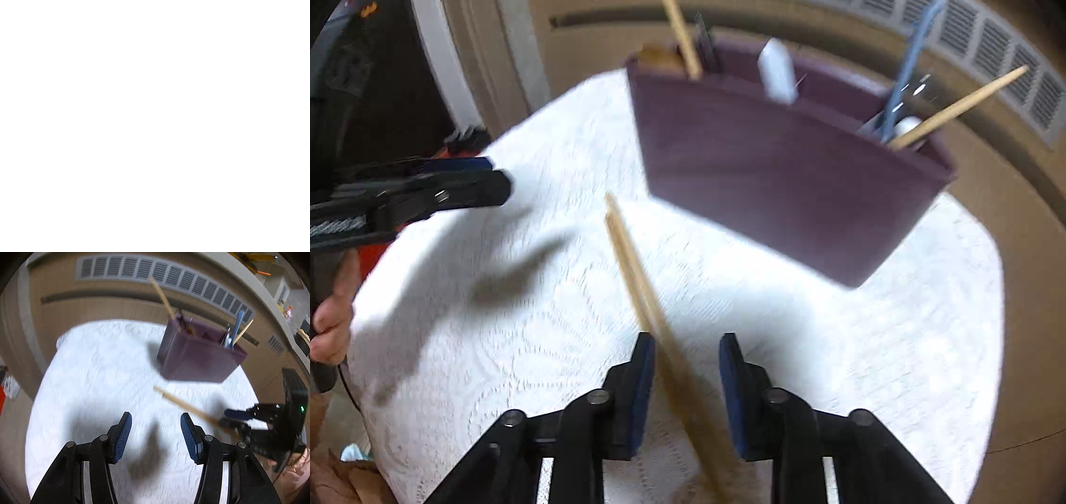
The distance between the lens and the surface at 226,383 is 11 inches.
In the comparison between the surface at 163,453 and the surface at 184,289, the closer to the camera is the surface at 163,453.
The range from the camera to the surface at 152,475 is 5 inches.
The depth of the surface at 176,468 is 6 inches.
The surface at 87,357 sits 8 inches from the camera.
